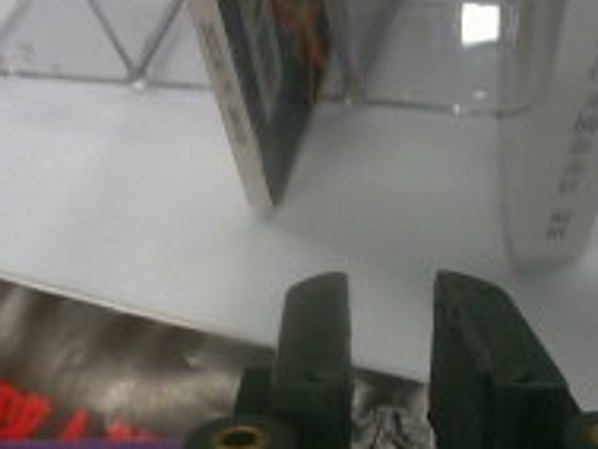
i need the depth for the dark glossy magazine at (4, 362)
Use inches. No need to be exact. 7
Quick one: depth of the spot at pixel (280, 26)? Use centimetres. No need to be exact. 18
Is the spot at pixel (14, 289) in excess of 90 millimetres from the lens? Yes.
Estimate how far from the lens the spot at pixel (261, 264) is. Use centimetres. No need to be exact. 19
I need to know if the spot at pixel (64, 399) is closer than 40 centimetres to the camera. Yes.
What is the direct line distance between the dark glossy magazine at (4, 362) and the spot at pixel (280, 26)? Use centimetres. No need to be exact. 12
